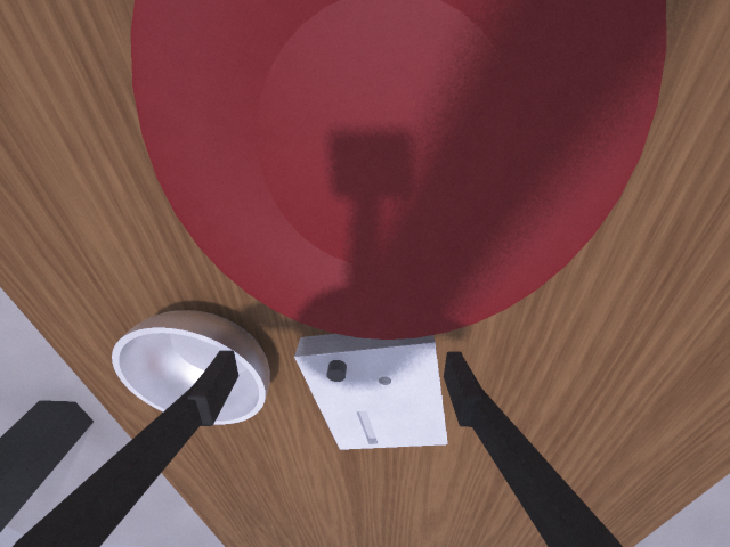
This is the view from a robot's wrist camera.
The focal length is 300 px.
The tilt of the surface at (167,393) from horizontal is 80 degrees.
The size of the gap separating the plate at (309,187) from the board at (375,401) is 0.5 centimeters.
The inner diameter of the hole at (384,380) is 1.0 centimeters.
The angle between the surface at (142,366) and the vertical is 15 degrees.
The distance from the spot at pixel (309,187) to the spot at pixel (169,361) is 19.1 centimeters.
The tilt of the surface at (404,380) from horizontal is 0 degrees.
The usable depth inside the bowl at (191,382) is 3.2 centimeters.
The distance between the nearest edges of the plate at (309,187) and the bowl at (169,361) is 3.1 centimeters.
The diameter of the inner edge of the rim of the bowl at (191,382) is 9.6 centimeters.
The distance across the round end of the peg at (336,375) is 1.3 centimeters.
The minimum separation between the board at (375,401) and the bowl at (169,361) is 2.0 centimeters.
